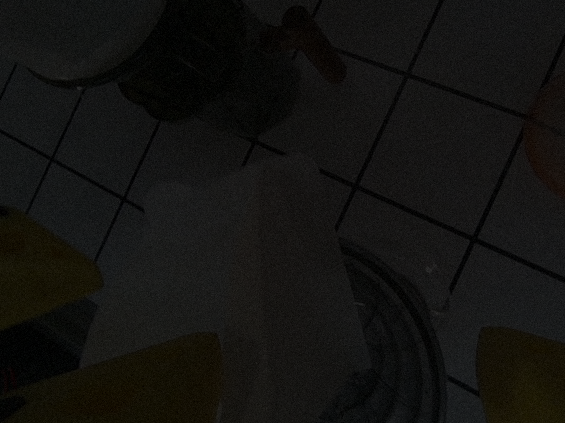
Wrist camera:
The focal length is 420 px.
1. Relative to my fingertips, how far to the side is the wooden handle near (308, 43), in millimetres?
left: 23 mm
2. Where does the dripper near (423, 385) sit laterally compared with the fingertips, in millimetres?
right: 27 mm
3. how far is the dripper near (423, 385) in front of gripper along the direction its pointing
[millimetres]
29 mm
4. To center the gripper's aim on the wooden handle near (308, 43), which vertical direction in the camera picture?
up
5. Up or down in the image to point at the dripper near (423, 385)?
down
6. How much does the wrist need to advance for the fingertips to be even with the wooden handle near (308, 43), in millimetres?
227 mm
